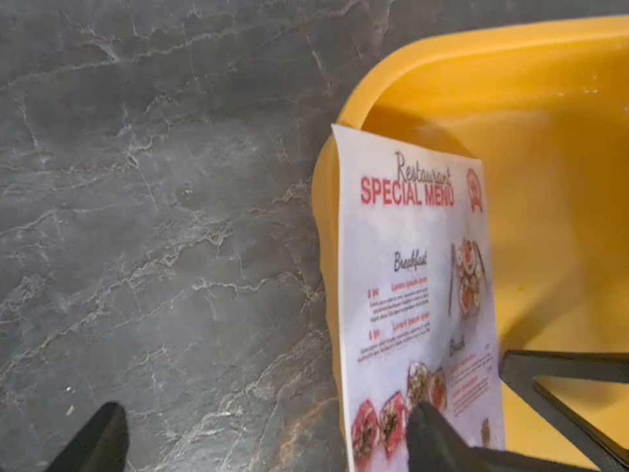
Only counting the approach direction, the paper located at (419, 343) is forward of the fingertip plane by 5 cm.
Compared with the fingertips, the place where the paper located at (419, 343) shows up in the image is higher.
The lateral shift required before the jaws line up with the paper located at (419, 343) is 6 cm right.
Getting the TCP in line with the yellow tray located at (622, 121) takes 21 cm right and 0 cm up.
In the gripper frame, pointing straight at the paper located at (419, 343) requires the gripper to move down.
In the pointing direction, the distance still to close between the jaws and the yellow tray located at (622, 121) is 18 cm.
